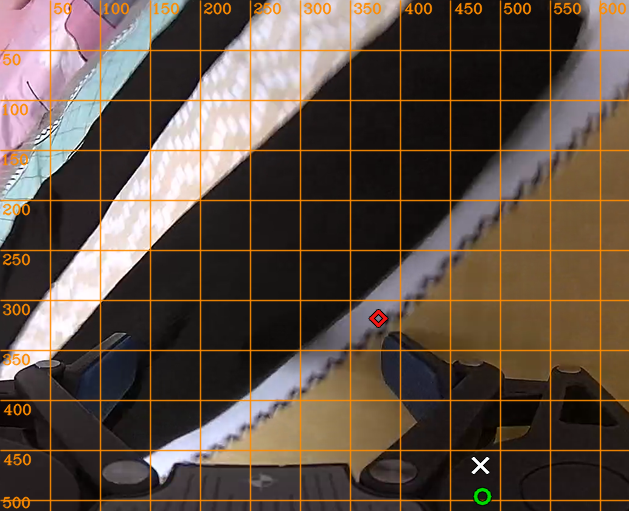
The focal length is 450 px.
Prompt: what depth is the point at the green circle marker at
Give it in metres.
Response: 0.053 metres

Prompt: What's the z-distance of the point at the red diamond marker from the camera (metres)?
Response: 0.169 metres

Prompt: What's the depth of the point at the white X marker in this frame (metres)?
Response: 0.059 metres

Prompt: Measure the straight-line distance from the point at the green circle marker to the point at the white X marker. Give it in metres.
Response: 0.007 metres

